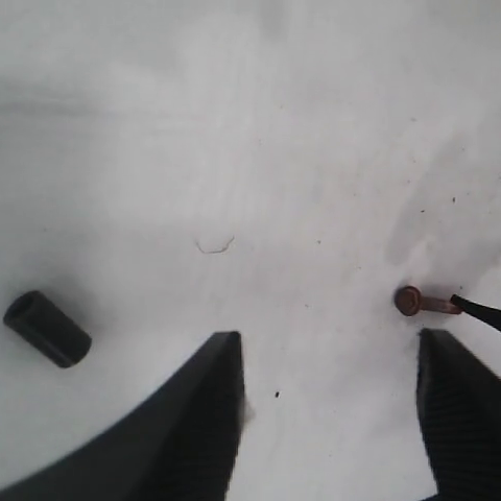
the bolt depth ... 14.2 in
range to the sleeve ... 8.9 in
the sleeve estimated length ... 1.5 in
